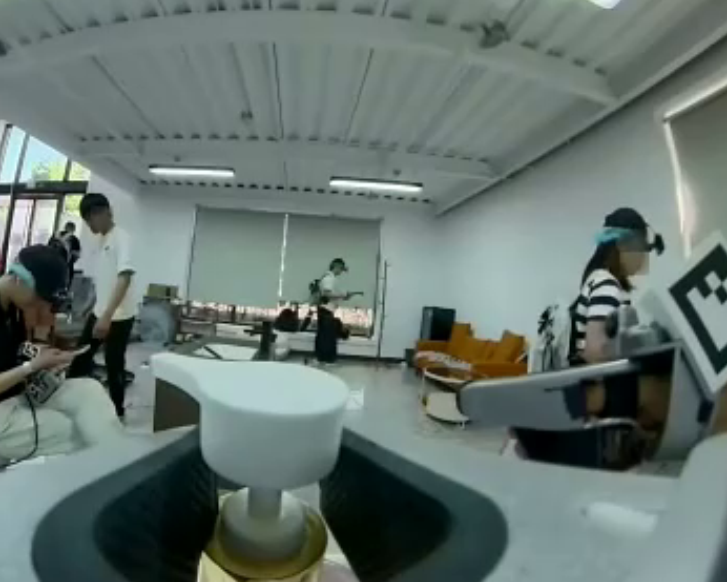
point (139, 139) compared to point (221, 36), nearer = point (221, 36)
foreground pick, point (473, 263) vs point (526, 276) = point (526, 276)
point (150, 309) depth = 4.29 m
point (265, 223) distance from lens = 4.86 m
